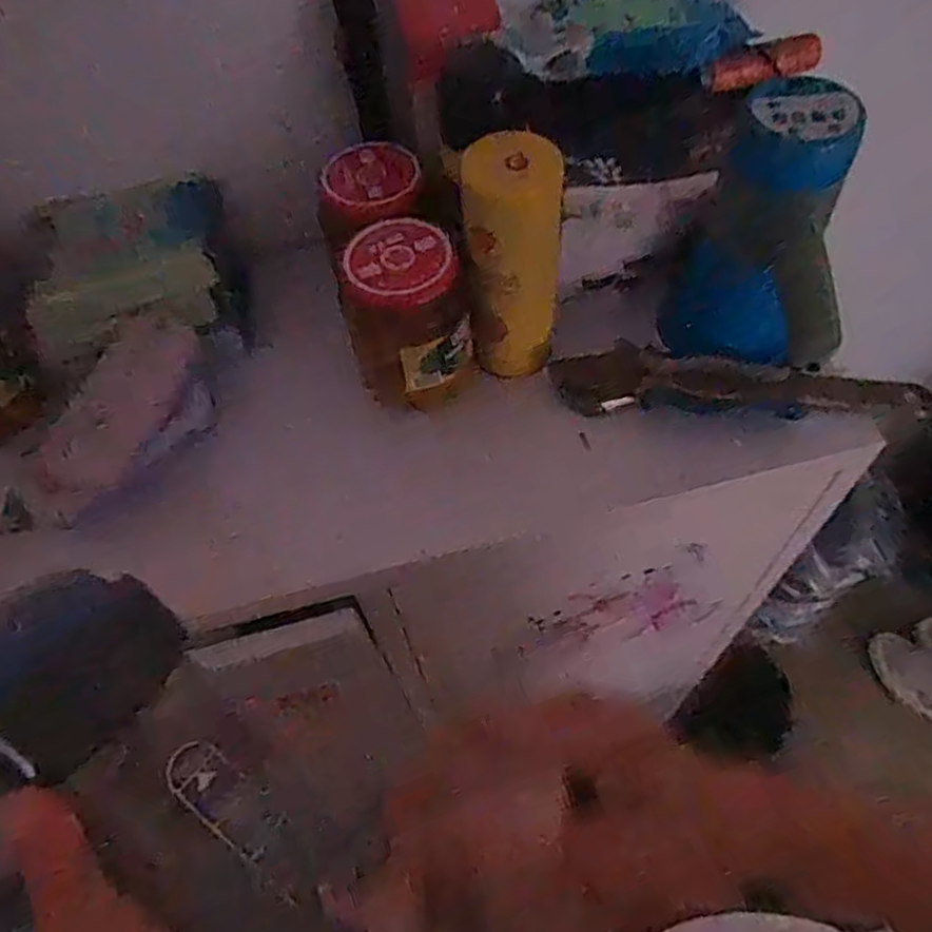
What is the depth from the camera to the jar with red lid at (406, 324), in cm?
55.0
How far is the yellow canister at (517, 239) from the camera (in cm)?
52.8
